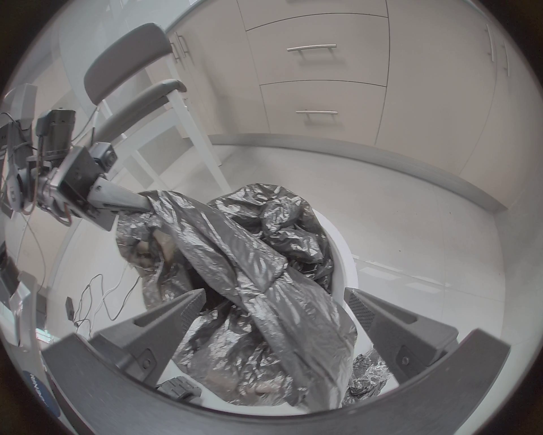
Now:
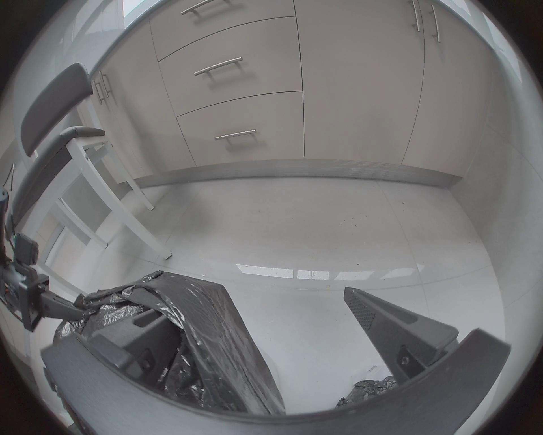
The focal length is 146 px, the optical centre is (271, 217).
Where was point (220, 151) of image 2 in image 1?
[298, 123]
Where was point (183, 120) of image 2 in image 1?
[266, 89]
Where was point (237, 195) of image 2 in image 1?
[306, 166]
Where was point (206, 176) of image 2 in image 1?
[275, 143]
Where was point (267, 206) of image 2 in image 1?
[332, 182]
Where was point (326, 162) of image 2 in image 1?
[392, 155]
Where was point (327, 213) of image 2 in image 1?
[384, 201]
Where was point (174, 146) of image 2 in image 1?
[252, 111]
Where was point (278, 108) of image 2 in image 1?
[361, 97]
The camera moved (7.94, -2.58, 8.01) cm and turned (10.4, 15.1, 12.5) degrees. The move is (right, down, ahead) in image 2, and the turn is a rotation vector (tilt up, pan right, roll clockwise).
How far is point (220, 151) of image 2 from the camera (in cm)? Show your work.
Same point in image 1: (298, 123)
Lens distortion: too large to triangulate
Estimated depth ≈ 51.4 cm
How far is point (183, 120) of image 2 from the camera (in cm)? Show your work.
Same point in image 1: (266, 89)
Lens distortion: too large to triangulate
Estimated depth ≈ 42.8 cm
